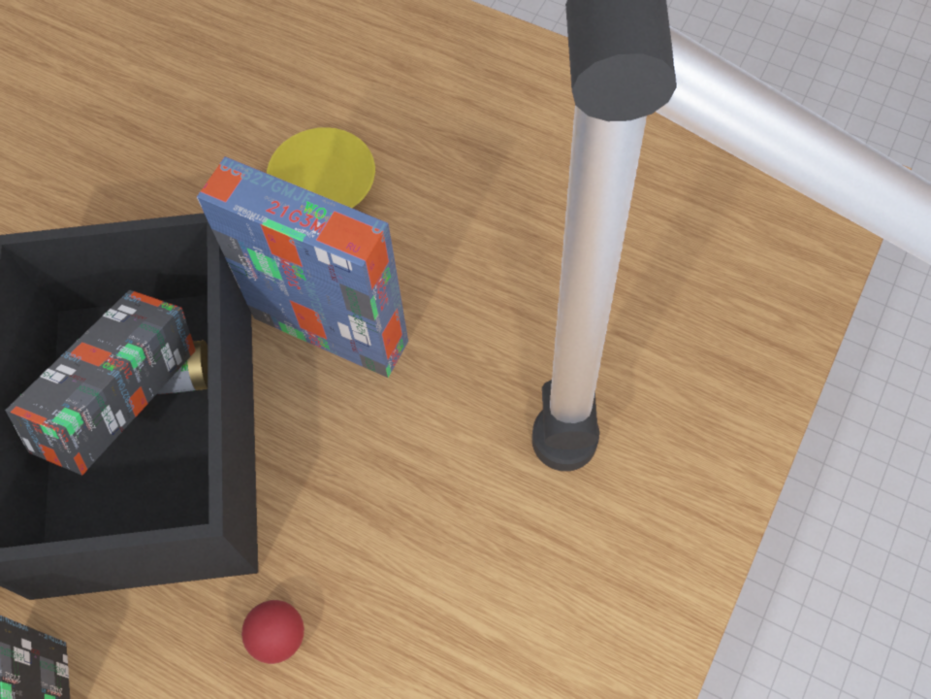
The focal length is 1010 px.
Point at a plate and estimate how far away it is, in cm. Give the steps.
Position in the image: (326, 164)
Opposite edges: (283, 142), (373, 179)
Size in the image = sqrt((373 - 283)^2 + (179 - 142)^2) = 97 px
True size: about 13.8 cm
Distance = focal length * true size / size in the image = 1010 * 13.8 / 97 = 143.7 cm
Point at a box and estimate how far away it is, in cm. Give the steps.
Position in the image: (102, 382)
Opposite edges: (32, 453), (181, 308)
Size in the image = sqrt((181 - 32)^2 + (453 - 308)^2) = 208 px
True size: about 22.2 cm
Distance = focal length * true size / size in the image = 1010 * 22.2 / 208 = 107.8 cm
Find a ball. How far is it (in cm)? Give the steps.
Position in the image: (272, 631)
Opposite edges: (250, 654), (295, 609)
Size in the image = sqrt((295 - 250)^2 + (654 - 609)^2) = 64 px
True size: about 6.5 cm
Distance = focal length * true size / size in the image = 1010 * 6.5 / 64 = 102.6 cm
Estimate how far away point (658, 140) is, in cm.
139.2
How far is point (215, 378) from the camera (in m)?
1.07
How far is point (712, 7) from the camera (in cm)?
227.2
